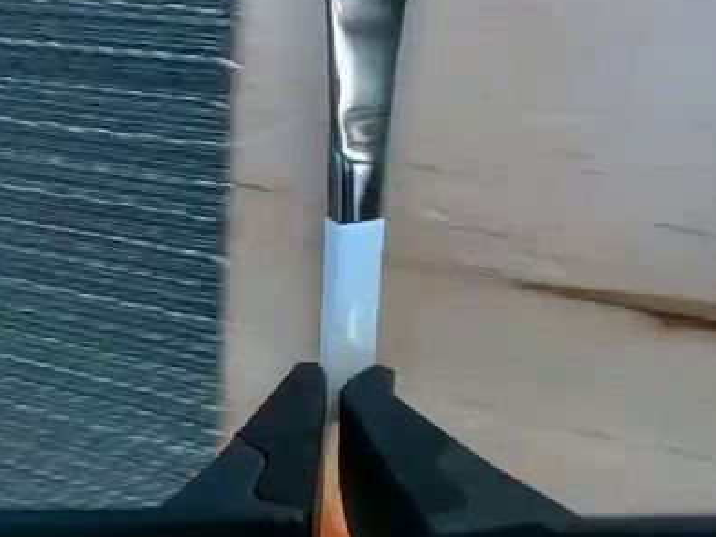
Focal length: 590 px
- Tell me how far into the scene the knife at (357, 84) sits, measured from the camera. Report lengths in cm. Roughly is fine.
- It's roughly 10 centimetres from the lens.
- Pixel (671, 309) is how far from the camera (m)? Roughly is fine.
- About 0.11 metres from the camera.
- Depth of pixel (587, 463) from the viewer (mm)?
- Around 126 millimetres.
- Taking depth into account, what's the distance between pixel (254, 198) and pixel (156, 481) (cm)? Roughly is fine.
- Somewhere around 8 centimetres.
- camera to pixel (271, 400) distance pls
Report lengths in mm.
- I'd say 85 millimetres.
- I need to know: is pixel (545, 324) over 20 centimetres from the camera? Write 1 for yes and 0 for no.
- 0
